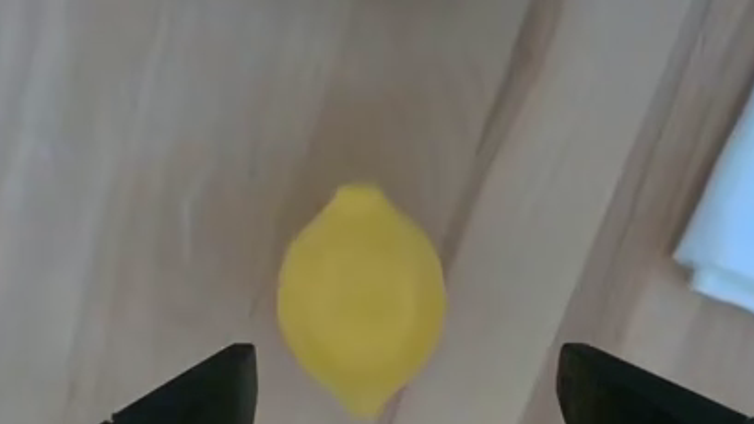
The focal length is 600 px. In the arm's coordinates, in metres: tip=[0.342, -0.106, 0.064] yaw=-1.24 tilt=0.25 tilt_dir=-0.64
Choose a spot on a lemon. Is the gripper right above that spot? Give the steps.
Lemon: at (360, 299)
Going straight down, the gripper lands at: (376, 327)
Error right in the image ≈ -0.003 m
Error up in the image ≈ 0.006 m
Image right, in the arm's axes = (cos(yaw), sin(yaw)) = (cos(-1.24), sin(-1.24)) = (0.325, -0.946)
Image up, in the arm's axes = (-sin(yaw), cos(yaw)) = (0.946, 0.325)
Move = error right × image right + error up × image up = -0.003 × (0.325, -0.946) + 0.006 × (0.946, 0.325) = (0.005, 0.005) m
Target = tip + move = (0.342, -0.106) + (0.005, 0.005) = (0.347, -0.101) m
Distance to move = √(0.005² + 0.005²) = 0.007 m
Lined up (within 0.02 m)? 0.007 < 0.02, so yes
